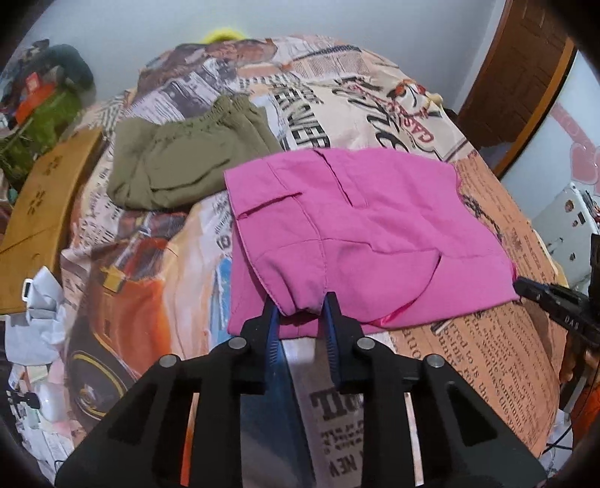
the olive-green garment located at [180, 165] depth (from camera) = 27.6 centimetres.
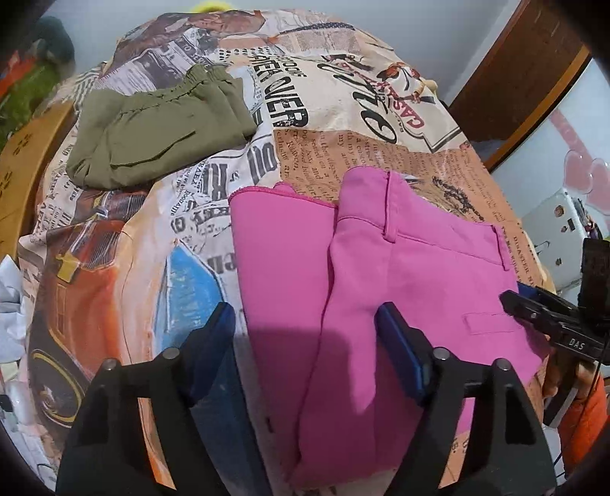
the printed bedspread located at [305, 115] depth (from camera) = 23.3 centimetres.
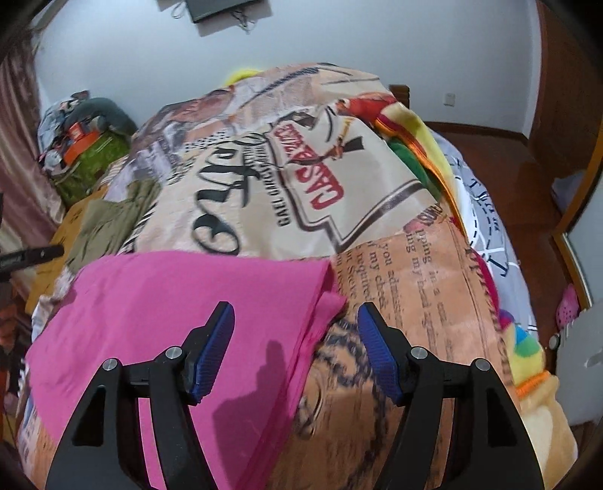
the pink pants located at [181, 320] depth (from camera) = 15.7 centimetres.
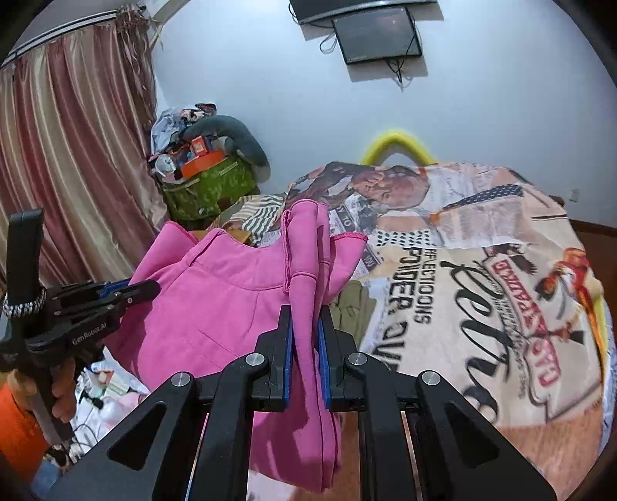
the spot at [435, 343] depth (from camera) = 23.2 centimetres.
